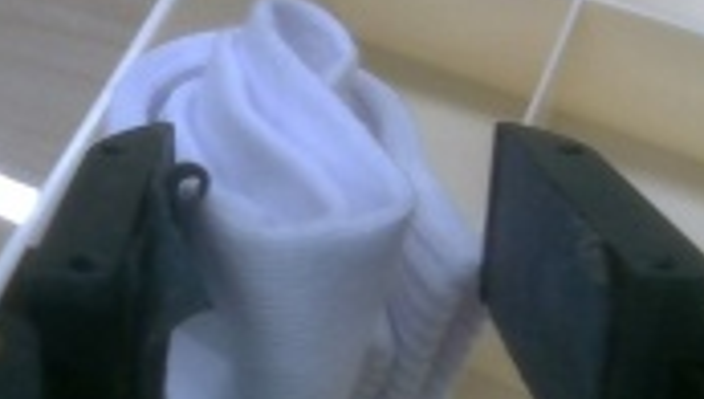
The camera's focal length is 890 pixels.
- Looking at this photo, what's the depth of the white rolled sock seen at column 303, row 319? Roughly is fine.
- about 9 centimeters
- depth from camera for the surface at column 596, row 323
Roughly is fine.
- about 8 centimeters
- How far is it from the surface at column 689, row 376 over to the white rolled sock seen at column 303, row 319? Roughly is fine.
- about 3 centimeters
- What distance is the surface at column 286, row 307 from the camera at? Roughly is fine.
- about 9 centimeters
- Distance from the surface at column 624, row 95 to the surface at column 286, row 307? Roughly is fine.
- about 13 centimeters
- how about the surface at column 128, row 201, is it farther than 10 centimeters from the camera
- no
